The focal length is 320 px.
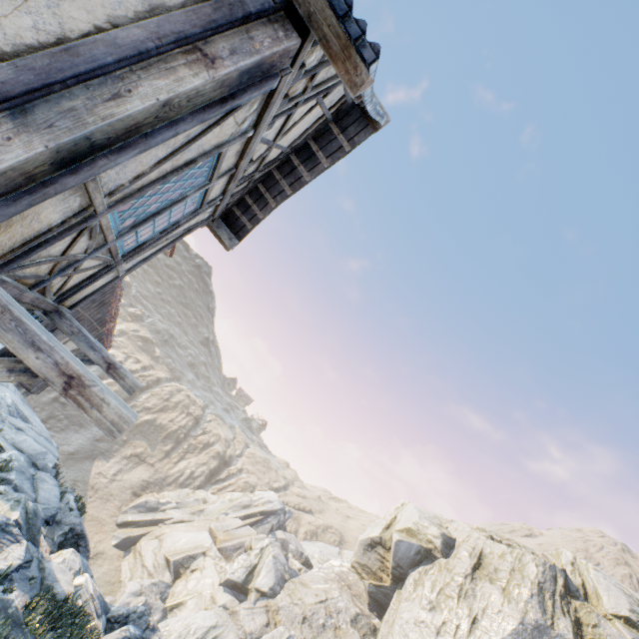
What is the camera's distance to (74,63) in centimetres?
183

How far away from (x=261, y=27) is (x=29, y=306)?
12.5 ft

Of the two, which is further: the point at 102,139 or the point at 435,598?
the point at 435,598

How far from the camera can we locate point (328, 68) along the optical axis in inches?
145

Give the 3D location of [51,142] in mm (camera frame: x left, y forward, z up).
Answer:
(1518, 1809, 1003)

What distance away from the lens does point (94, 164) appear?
2.13 metres

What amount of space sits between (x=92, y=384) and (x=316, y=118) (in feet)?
16.2

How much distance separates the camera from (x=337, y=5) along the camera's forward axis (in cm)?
234

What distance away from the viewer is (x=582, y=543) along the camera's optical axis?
66.8m

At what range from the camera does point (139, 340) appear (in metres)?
57.8

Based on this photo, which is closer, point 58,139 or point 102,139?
point 58,139

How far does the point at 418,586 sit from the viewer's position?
80.6 ft

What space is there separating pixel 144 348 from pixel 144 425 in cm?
1988

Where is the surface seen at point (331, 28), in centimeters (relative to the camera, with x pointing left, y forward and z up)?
(-9, 238, 217)

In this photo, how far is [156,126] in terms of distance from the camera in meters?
2.31

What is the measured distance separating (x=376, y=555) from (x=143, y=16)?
36822 mm

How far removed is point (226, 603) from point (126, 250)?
30.7 m

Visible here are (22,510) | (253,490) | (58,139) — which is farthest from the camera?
(253,490)

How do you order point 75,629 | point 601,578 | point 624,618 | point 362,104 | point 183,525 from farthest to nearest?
point 183,525 → point 601,578 → point 624,618 → point 75,629 → point 362,104

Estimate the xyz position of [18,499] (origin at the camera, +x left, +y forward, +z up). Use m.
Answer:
(6.65, 7.06, -3.98)

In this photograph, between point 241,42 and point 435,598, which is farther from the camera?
point 435,598

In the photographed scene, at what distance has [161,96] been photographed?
211 cm

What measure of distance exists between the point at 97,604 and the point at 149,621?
1.32 metres
